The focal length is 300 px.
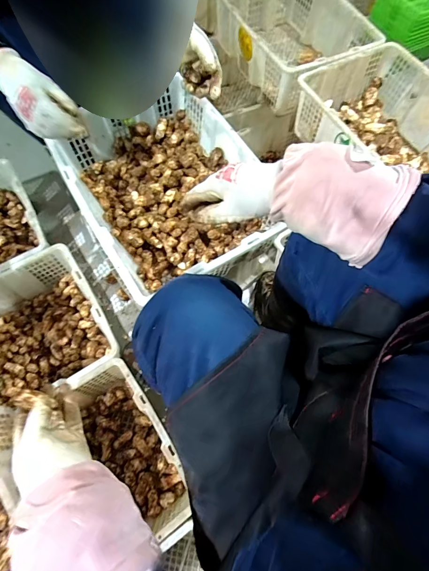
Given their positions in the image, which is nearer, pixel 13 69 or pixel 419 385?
pixel 419 385

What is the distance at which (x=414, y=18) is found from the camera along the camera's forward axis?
131.3 centimetres

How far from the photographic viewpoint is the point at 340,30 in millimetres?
995

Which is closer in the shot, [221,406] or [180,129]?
[221,406]

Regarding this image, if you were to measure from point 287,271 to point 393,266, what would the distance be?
20.2 cm

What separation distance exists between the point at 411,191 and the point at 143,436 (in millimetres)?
739

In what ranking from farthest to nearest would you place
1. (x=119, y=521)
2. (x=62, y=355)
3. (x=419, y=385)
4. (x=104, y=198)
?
(x=62, y=355)
(x=104, y=198)
(x=119, y=521)
(x=419, y=385)

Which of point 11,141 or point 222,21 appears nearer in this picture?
point 222,21

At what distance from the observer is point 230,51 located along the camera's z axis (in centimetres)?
112.2

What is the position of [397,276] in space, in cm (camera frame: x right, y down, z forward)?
(20.1, -1.0, 33.1)

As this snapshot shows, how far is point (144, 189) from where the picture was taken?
0.69 meters

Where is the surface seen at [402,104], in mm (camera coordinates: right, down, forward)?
(575, -553, 924)

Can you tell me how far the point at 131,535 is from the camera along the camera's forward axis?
29.0cm

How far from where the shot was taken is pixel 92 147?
73.7 centimetres

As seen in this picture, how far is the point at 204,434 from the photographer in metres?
0.32

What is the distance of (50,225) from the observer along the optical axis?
1.02 m

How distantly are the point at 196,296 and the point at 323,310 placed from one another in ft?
0.65

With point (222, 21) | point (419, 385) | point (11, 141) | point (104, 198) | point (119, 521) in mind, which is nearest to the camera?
point (419, 385)

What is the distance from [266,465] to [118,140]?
0.76 meters

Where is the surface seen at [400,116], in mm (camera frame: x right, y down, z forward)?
(584, -532, 953)

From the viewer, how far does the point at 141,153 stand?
0.77 meters

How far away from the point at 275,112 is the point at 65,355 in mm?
978

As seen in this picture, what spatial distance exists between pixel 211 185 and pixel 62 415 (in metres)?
0.38
